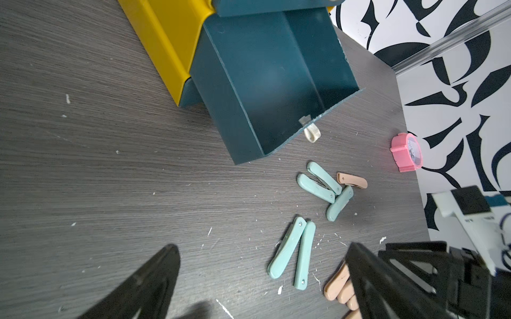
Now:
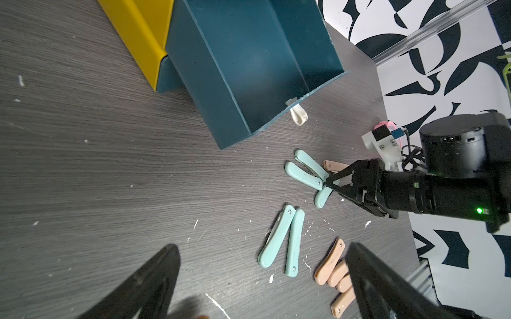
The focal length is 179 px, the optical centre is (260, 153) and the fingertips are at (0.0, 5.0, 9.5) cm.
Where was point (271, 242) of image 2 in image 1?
[281, 253]
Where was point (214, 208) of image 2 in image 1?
[227, 217]
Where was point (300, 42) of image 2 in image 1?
[316, 59]
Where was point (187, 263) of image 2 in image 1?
[200, 269]
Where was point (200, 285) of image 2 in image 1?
[211, 291]
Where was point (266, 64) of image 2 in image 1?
[281, 80]
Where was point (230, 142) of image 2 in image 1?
[243, 160]
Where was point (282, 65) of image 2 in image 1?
[297, 80]
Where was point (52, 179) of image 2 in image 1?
[88, 186]
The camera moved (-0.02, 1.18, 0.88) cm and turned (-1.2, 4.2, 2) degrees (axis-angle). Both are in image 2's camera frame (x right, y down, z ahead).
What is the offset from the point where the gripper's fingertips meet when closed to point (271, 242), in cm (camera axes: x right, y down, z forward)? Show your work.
In image 1: (281, 253)
Lens distortion: small
Corrected for the turn = (281, 253) rotated by (1.2, -4.2, -2) degrees = (271, 247)
Parallax in y = 247 − 242 = 5 px, too small to triangulate
Estimated depth ≈ 26.5 cm
Right of the camera ≈ 1.7 cm
Down from the camera ≈ 12.4 cm
From the fingertips = (right, down, depth) − fingertips = (1.7, 12.4, 26.5) − (0.0, 5.0, 9.5) = (1.7, 7.4, 17.0) cm
Between the fingers? no
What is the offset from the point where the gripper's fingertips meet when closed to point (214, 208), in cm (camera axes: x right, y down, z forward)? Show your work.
In image 1: (227, 217)
Lens distortion: small
Corrected for the turn = (227, 217) rotated by (1.2, -4.2, -2) degrees = (216, 215)
Parallax in y = 215 − 208 = 7 px, too small to triangulate
Estimated depth ≈ 23.7 cm
Right of the camera ≈ -6.1 cm
Down from the camera ≈ 6.8 cm
From the fingertips = (right, down, depth) − fingertips = (-6.1, 6.8, 23.7) − (0.0, 5.0, 9.5) = (-6.1, 1.8, 14.2) cm
Between the fingers? no
